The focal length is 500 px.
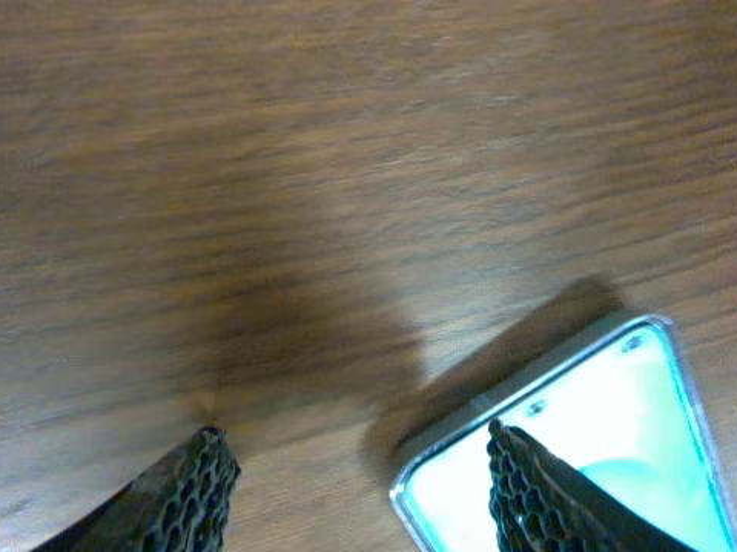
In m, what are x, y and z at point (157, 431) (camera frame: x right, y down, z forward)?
(-0.040, 0.030, 0.094)

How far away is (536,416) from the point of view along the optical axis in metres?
0.105

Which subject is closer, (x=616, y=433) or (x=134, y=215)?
(x=134, y=215)

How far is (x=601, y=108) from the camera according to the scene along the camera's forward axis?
103mm

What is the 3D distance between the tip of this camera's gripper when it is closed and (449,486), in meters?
0.024

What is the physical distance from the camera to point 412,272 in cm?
10.0

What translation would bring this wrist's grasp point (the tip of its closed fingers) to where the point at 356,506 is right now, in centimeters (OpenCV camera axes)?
(-0.1, 1.7, 1.4)

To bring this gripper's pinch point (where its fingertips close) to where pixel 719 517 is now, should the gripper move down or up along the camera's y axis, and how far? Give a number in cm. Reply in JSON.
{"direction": "down", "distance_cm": 3.0}

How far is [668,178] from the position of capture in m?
0.111

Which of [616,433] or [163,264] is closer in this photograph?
[163,264]

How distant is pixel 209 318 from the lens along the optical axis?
0.091 m

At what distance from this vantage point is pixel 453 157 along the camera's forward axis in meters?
0.097

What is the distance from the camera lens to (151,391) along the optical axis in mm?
92

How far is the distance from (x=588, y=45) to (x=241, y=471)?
110mm

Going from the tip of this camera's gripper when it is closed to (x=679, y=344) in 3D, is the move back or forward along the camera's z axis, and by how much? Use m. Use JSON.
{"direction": "forward", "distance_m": 0.028}

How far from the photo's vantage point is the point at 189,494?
7.8 centimetres

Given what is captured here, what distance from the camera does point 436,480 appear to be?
0.104 metres

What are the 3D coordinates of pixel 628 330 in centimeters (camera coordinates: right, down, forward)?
(5.6, 1.2, 10.7)

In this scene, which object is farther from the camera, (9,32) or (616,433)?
(616,433)

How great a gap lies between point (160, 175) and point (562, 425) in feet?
0.310

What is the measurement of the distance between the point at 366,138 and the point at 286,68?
0.060ft

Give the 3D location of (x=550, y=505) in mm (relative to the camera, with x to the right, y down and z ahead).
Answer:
(26, 33, 72)

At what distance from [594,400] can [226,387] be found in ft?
0.254
